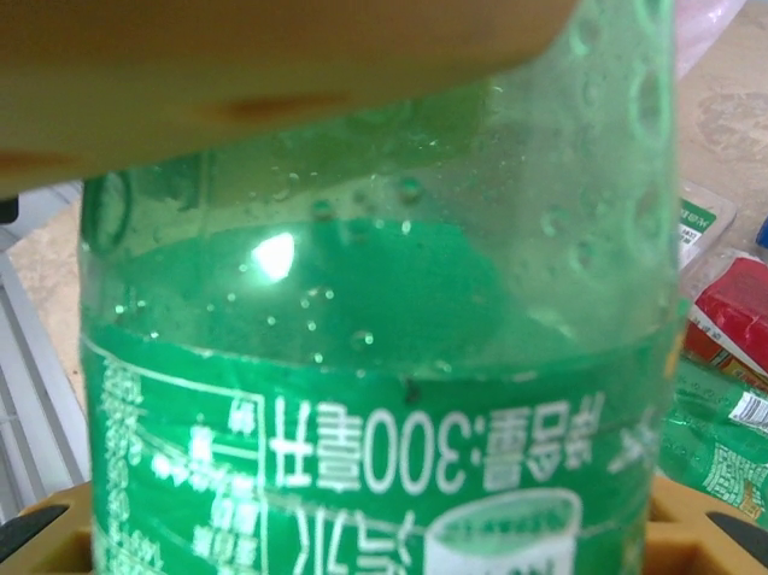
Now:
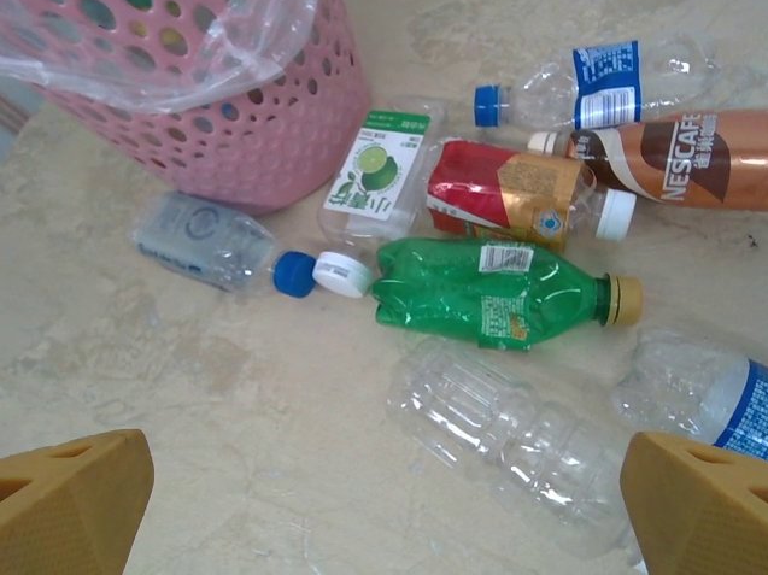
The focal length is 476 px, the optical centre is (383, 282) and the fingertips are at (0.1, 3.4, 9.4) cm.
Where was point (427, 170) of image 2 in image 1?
[705, 278]
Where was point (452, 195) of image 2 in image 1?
[729, 320]
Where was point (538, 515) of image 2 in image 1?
out of view
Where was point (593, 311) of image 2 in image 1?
out of view
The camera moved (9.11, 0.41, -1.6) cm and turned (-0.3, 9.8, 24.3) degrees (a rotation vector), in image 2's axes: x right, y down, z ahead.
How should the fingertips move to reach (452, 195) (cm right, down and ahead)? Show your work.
Match in image 1: (729, 320)
Lens distortion: small
Without the rotation = (729, 320) rotated by (0.3, -9.8, -24.3) degrees = (606, 198)
Parallax in x = 606 - 452 = 154 px
Pixels from centre = 606 - 383 = 223 px
Depth = (focal length × move right - pixels from centre × move ahead) / parallax = (476 × 9.11 - 223 × (-1.6)) / 154 = (4336.36 - (-356.8)) / 154 = 4693.16 / 154 = 30.5 cm
Right of the camera = (x - centre x) × depth / focal length = (452 - 383) × 30.5 / 476 = 4.4 cm
Down from the camera = (y - centre y) × depth / focal length = (195 - 282) × 30.5 / 476 = -5.6 cm
Offset = (right, down, depth) - fingertips = (4.4, -5.6, 30.5) - (0.1, 3.4, 9.4) = (4.3, -9.0, 21.1) cm
Between the fingers? no
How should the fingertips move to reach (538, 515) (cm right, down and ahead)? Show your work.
Match in image 1: out of view, so can't triangulate
Depth by eye ≈ 26.6 cm
Right of the camera ≈ 8.8 cm
Down from the camera ≈ 13.1 cm
Offset = (right, down, depth) - fingertips = (8.8, 13.1, 26.6) - (0.1, 3.4, 9.4) = (8.7, 9.7, 17.2) cm
Between the fingers? no
